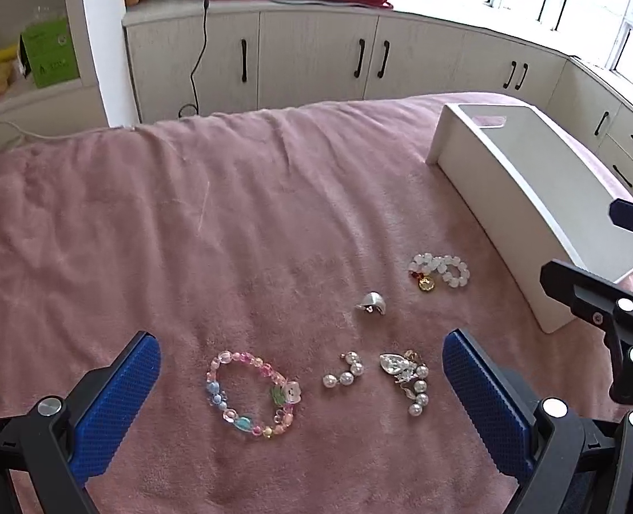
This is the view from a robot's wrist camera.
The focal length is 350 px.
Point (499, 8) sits 144.9 centimetres from the camera.
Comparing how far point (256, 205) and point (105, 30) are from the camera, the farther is point (105, 30).
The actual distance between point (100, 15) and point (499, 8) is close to 204.0 centimetres.
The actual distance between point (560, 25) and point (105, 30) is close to 250.5 centimetres.
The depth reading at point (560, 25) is 149.8 centimetres.
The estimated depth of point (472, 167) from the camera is 38.9 centimetres.
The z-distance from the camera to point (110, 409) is 7.8 centimetres.
